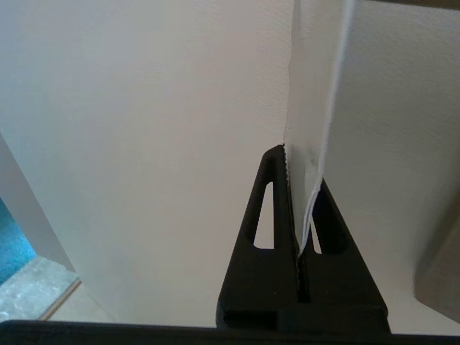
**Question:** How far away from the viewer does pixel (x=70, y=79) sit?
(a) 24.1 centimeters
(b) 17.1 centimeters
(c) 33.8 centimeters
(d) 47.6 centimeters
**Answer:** (c)

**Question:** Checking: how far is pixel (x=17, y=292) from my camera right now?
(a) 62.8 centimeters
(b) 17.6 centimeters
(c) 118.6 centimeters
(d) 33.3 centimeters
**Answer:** (c)

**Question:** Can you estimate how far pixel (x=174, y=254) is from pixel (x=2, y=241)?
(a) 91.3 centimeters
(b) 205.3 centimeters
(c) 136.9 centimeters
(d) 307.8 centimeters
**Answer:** (c)

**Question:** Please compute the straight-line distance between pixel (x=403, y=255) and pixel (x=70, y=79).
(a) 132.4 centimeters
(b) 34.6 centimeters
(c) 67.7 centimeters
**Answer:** (b)

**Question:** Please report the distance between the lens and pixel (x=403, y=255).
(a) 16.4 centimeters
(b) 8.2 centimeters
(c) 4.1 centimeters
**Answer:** (a)

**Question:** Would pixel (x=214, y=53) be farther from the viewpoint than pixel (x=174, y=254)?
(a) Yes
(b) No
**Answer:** (b)

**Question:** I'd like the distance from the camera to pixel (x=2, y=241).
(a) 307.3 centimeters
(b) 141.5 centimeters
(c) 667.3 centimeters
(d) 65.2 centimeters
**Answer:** (b)

